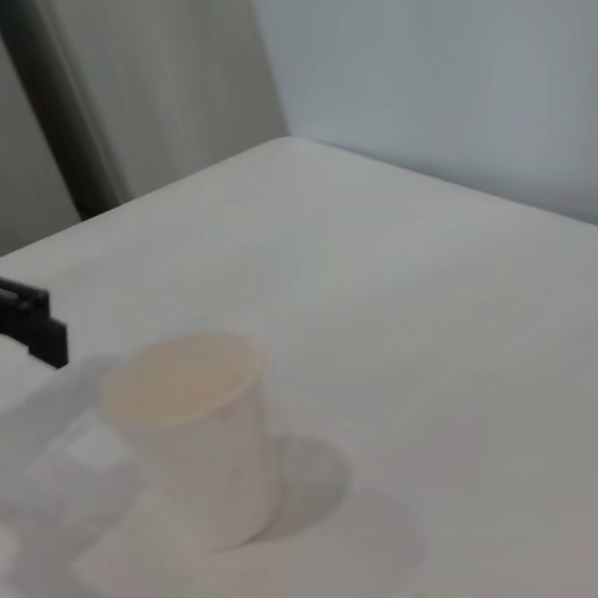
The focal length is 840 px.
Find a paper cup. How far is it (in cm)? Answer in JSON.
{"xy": [195, 439], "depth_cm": 34.3}
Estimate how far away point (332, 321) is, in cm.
53.6
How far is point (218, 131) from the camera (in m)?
1.41
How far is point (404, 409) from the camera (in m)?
0.44
